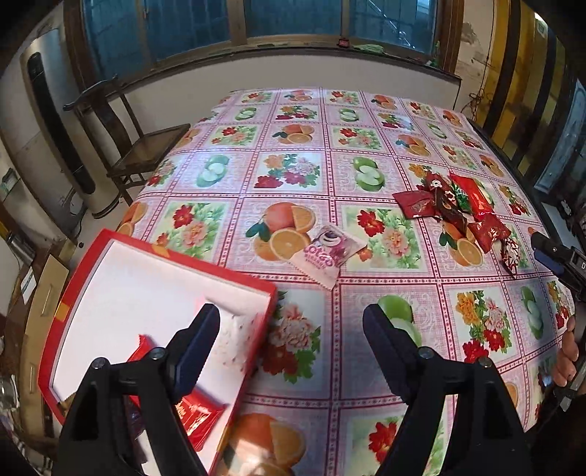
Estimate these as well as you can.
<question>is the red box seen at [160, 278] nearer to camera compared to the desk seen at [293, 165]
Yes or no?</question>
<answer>Yes.</answer>
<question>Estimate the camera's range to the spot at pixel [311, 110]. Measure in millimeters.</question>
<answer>480 millimeters.</answer>
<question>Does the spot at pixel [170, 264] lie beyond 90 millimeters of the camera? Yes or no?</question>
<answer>Yes.</answer>
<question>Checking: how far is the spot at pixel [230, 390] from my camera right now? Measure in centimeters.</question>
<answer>15.2 centimeters.</answer>
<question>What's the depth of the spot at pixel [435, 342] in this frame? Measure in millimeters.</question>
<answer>173 millimeters.</answer>
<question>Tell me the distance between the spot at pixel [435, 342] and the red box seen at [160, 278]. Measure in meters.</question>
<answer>0.295 meters.</answer>
